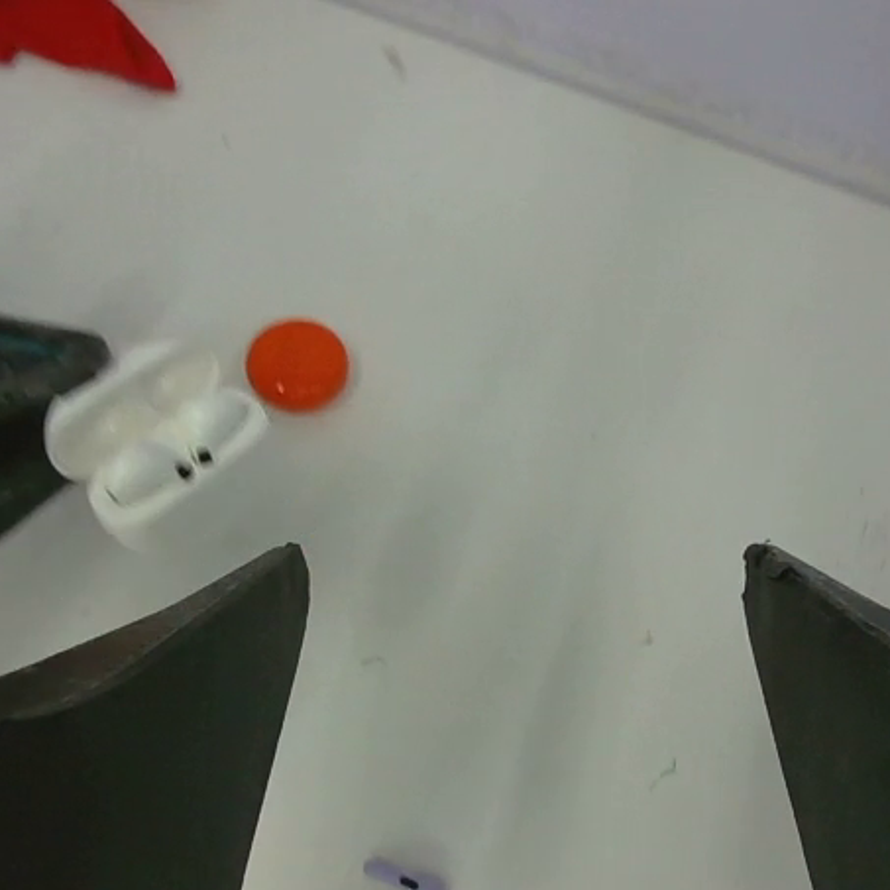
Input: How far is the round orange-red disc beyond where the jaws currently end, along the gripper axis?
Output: Along the tool axis, the round orange-red disc sits beyond the tool tip by 19.4 cm.
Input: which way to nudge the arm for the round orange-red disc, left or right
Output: To center on the round orange-red disc, the arm must translate left.
